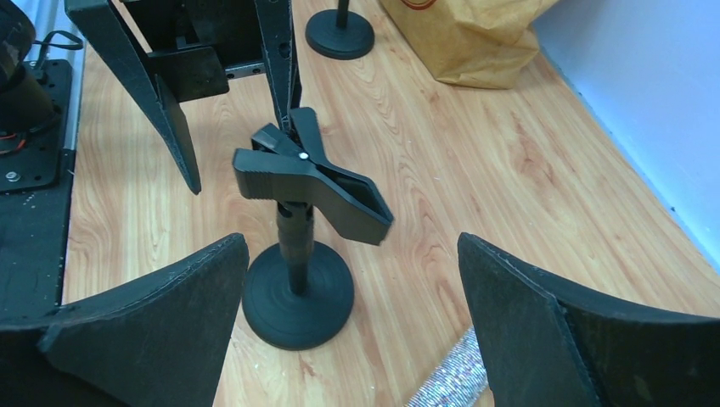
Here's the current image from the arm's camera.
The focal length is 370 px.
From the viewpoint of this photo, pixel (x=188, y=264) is 4.2 in away.
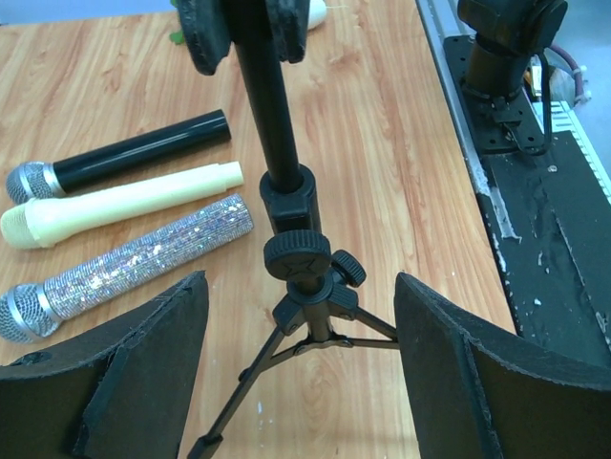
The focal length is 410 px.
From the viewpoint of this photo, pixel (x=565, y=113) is 18.1 in away.
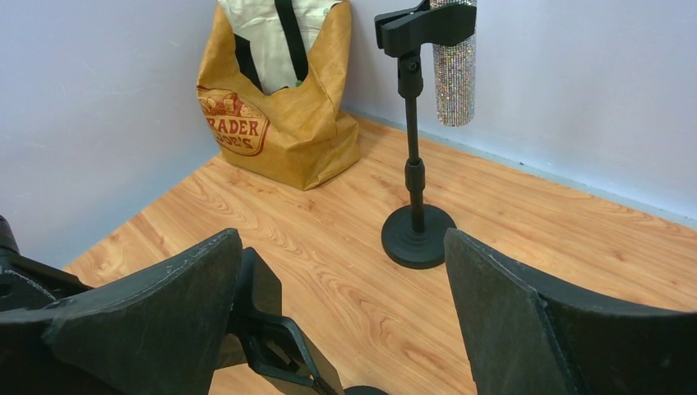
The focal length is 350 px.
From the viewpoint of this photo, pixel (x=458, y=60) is 12.7 in away.
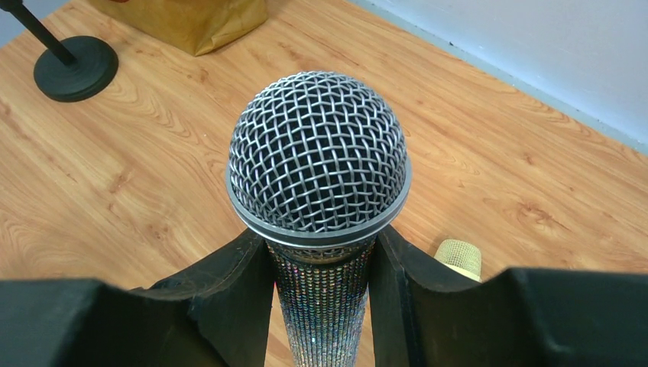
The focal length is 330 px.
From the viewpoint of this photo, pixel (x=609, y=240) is 14.1 in away.
